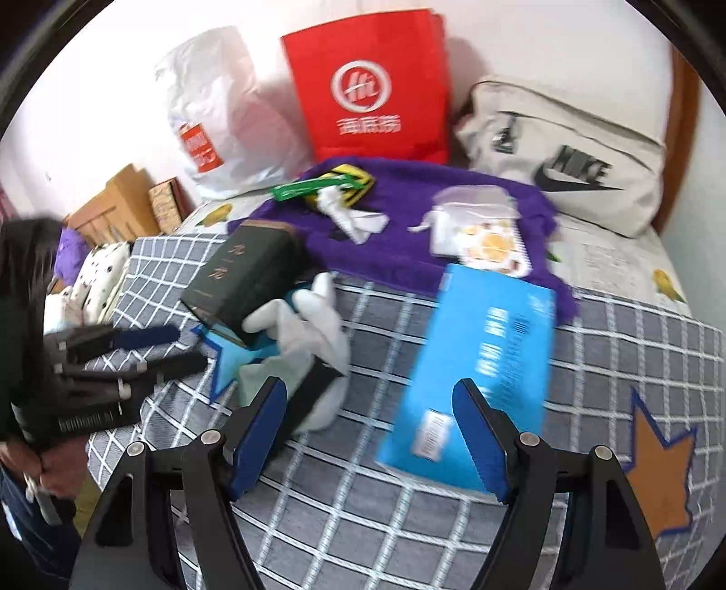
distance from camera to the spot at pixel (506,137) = 295 mm
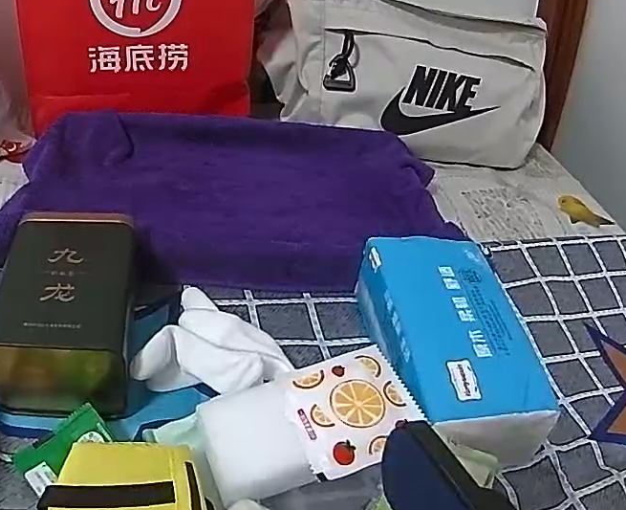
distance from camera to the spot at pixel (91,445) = 250 mm
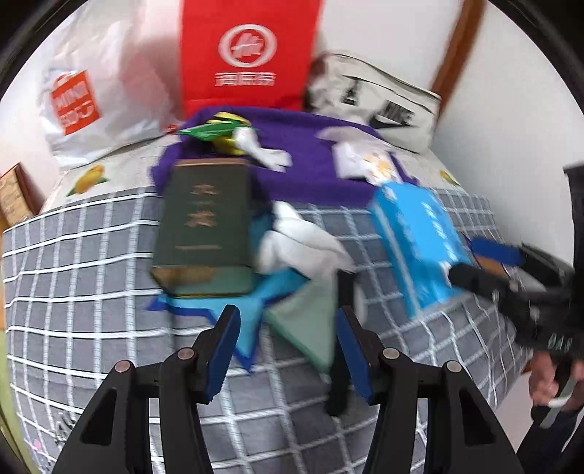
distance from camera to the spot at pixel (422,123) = 394 mm
